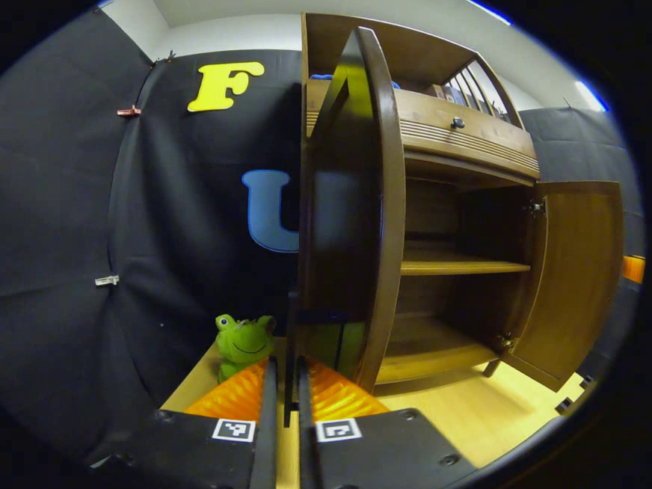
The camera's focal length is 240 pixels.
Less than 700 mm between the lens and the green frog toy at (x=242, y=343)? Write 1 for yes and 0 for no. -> 1
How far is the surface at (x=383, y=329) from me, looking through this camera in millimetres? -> Approx. 107 mm
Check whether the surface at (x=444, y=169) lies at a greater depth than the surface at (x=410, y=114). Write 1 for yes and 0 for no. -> 1
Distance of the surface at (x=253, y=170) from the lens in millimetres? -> Approx. 741 mm
